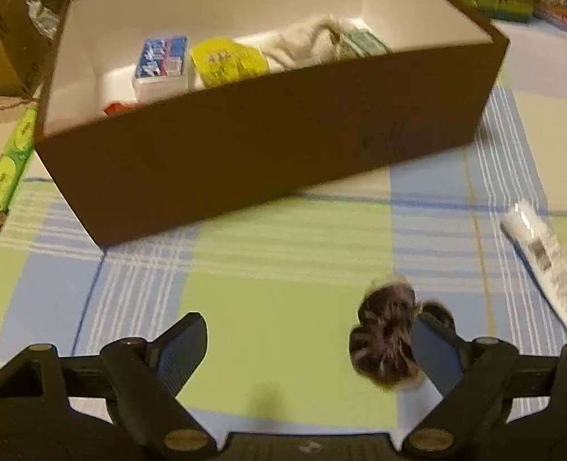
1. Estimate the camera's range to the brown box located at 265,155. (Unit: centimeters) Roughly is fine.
~28cm.
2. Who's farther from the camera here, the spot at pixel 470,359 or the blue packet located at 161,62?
The blue packet located at 161,62.
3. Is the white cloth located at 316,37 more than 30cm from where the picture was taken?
Yes.
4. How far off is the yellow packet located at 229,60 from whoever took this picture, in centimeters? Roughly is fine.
~40cm.
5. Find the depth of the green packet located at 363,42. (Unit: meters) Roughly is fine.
~0.35m.
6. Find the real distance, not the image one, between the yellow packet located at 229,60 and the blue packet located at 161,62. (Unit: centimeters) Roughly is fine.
~7cm.
